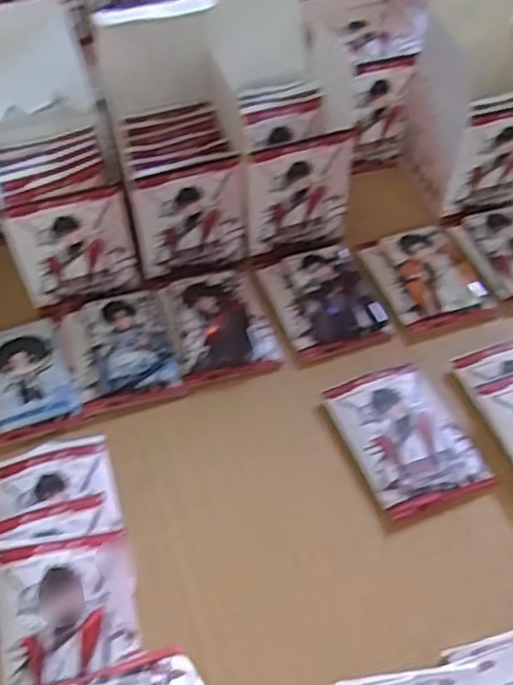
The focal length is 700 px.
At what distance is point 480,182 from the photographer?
58.1 centimetres

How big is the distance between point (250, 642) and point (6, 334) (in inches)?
11.08

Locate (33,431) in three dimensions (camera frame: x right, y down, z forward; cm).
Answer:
(-15.2, 6.1, 47.3)

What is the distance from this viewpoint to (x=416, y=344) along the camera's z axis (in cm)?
52.5

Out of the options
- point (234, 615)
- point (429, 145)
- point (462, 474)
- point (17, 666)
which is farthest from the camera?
point (429, 145)

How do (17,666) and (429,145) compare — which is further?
(429,145)

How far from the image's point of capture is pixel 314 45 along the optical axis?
1.854 feet

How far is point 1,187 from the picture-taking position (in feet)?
1.573

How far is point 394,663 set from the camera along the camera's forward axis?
38.2 centimetres

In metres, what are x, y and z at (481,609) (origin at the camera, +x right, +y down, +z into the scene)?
(0.128, 0.153, 0.400)

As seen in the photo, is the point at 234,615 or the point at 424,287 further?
the point at 424,287

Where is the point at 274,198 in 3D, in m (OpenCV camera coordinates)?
(0.013, -0.109, 0.533)

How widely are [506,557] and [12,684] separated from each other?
288mm

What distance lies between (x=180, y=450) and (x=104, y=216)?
6.73 inches

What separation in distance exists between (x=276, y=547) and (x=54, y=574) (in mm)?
133

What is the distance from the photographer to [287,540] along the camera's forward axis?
16.96 inches

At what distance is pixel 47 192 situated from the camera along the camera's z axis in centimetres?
49.0

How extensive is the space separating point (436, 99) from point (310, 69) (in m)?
0.103

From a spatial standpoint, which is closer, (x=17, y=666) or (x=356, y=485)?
(x=17, y=666)

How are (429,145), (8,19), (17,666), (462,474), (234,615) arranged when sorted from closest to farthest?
(17,666) < (234,615) < (462,474) < (8,19) < (429,145)

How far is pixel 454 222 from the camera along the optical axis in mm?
599

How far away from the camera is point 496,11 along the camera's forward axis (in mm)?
573

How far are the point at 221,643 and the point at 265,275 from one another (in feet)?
0.915
